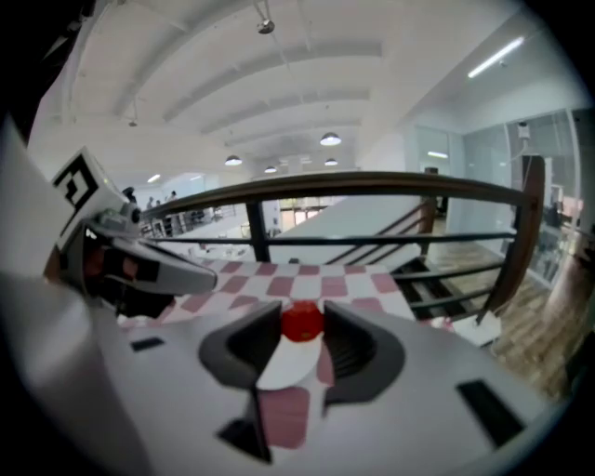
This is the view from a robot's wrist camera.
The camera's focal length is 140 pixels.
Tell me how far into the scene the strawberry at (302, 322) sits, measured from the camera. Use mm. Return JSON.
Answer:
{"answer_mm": 95}
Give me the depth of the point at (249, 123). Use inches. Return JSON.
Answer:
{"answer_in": 142.7}
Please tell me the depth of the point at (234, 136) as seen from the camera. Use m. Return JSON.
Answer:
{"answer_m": 4.195}
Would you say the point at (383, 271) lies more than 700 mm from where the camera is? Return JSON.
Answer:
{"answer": false}
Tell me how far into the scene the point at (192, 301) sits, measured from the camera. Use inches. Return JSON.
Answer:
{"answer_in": 11.4}
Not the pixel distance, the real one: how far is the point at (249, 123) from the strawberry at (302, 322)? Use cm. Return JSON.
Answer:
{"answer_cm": 532.9}
